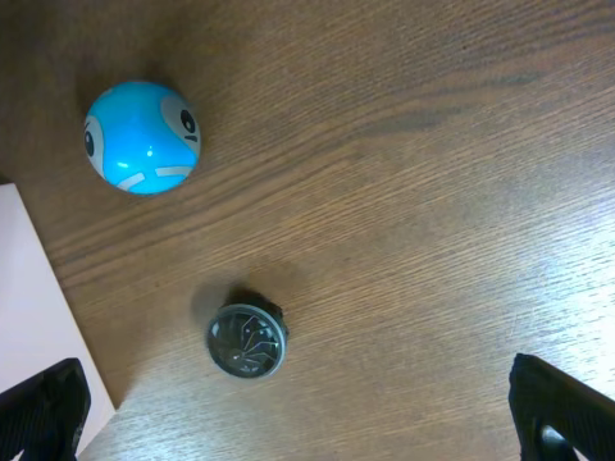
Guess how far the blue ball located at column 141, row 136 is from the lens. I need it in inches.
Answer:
8.1 in
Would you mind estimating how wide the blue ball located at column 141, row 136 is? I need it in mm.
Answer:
58 mm
